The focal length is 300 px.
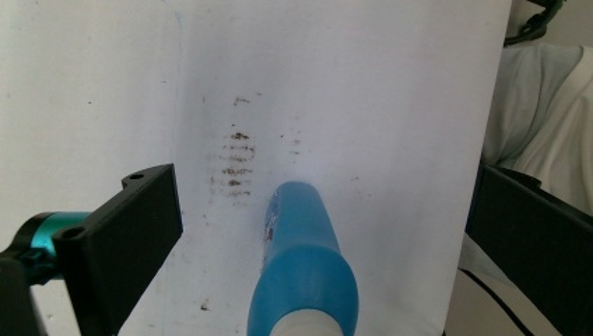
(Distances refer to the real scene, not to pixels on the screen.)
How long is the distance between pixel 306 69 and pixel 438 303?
27.9 centimetres

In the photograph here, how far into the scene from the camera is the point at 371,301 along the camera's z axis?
319 mm

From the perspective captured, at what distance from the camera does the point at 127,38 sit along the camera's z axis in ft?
0.896

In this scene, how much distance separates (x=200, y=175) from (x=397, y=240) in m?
0.208

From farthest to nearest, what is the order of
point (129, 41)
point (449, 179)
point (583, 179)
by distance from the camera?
point (583, 179) > point (449, 179) > point (129, 41)

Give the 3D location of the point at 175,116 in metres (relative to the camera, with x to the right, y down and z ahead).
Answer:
(-0.114, -0.048, 0.284)

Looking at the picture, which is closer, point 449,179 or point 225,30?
point 225,30

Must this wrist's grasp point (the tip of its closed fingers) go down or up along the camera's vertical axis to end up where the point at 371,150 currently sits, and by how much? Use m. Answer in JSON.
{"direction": "up", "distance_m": 0.025}

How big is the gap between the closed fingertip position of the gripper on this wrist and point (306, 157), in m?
0.183

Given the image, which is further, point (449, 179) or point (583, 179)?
point (583, 179)

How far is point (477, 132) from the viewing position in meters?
0.299

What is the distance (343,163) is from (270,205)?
0.268 ft

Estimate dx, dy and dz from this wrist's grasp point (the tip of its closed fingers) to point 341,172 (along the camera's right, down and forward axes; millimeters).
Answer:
(35, -3, 186)

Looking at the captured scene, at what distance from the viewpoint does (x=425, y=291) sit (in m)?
0.320

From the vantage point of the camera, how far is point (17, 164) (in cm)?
28.3

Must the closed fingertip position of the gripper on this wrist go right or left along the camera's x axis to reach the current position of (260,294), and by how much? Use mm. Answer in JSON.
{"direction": "left", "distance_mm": 26}

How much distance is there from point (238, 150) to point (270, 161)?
33 millimetres

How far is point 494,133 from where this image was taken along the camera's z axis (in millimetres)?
423

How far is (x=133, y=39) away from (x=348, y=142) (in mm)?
220

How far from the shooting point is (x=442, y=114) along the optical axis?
295 millimetres

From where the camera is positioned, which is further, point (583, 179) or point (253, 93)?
point (583, 179)

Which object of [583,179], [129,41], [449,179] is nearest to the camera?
[129,41]

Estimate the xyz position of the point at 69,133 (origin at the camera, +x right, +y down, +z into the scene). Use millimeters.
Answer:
(-213, -32, 282)

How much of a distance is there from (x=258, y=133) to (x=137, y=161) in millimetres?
118

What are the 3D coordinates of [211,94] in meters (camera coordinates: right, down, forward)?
(-0.079, -0.069, 0.283)

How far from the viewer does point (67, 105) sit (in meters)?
0.278

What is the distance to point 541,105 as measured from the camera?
393 millimetres
